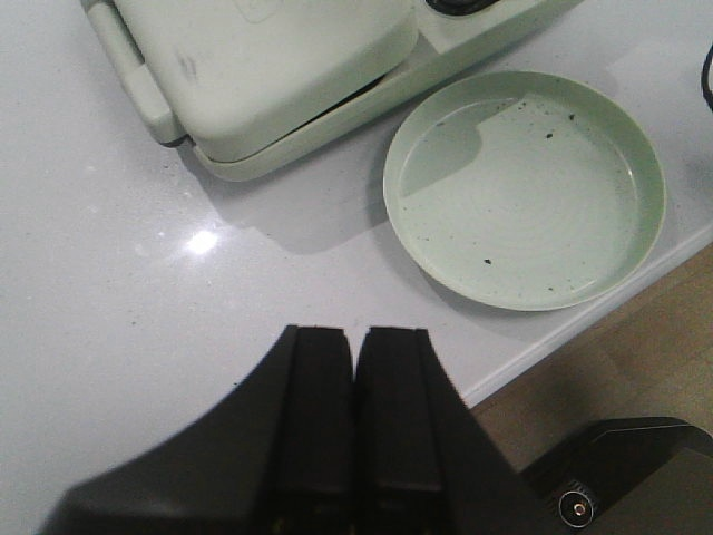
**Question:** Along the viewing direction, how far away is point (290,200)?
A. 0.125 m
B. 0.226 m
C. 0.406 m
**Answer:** C.

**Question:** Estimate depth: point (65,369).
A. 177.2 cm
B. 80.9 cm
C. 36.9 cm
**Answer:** C.

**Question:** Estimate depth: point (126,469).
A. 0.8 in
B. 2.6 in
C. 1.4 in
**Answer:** B.

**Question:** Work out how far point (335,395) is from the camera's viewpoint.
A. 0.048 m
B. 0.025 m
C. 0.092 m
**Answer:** C.

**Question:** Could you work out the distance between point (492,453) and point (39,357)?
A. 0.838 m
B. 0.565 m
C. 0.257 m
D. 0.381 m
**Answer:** D.

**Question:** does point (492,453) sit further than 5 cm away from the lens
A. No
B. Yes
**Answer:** B.

